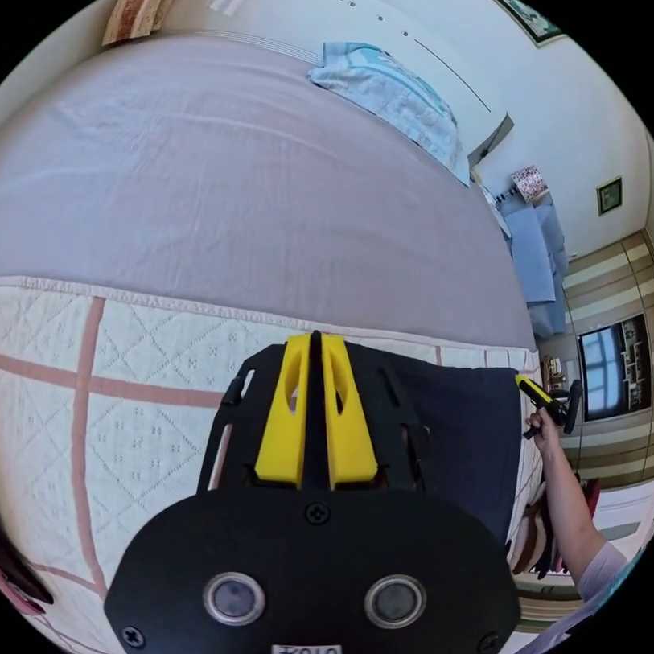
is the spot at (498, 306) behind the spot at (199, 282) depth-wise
Yes
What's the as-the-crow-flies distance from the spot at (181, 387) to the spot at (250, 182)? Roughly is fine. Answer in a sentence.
Going straight from the spot at (181, 387) to the spot at (250, 182) covers 24 centimetres.
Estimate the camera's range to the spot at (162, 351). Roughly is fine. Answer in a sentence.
Relative to the camera, the spot at (162, 351) sits at a depth of 14 centimetres.
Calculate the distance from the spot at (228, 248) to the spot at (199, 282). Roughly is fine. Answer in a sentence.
A straight line from the spot at (228, 248) to the spot at (199, 282) would be 5 centimetres long.
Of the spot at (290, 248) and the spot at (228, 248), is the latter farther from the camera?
No
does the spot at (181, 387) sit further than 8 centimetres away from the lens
Yes
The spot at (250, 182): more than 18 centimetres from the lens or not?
Yes
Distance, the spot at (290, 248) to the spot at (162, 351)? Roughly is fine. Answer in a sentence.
The distance of the spot at (290, 248) from the spot at (162, 351) is about 16 centimetres.
